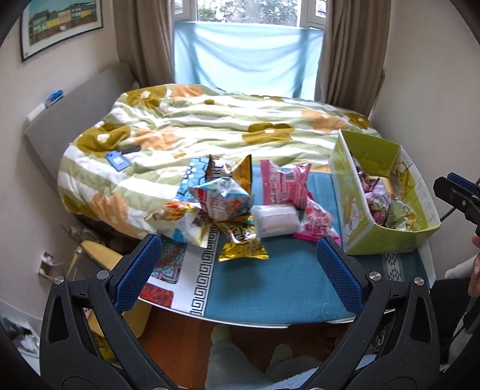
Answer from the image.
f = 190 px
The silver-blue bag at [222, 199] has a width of 83 millimeters.
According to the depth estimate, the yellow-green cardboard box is 283 millimeters from the camera.
